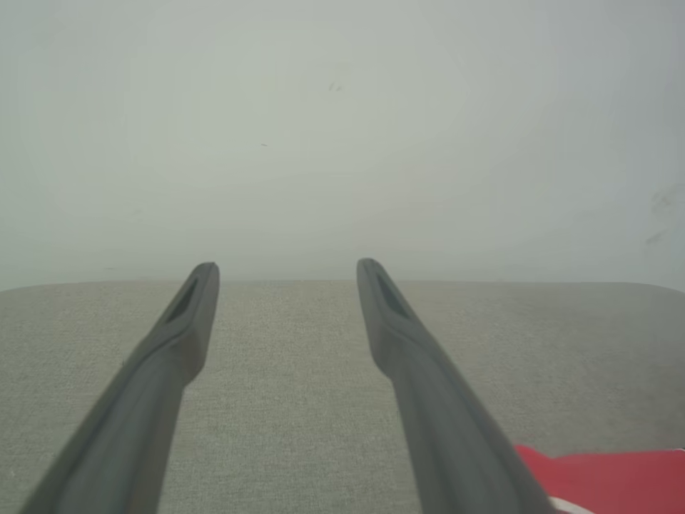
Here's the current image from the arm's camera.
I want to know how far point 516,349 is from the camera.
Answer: The distance between the lens and point 516,349 is 39.6 cm.
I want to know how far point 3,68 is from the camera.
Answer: The distance between the lens and point 3,68 is 42.1 cm.
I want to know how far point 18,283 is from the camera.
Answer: The distance between the lens and point 18,283 is 57.2 cm.
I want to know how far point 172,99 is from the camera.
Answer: The distance between the lens and point 172,99 is 48.9 cm.
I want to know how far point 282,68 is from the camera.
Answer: The distance between the lens and point 282,68 is 50.2 cm.
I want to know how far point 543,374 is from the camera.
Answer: The distance between the lens and point 543,374 is 36.4 cm.
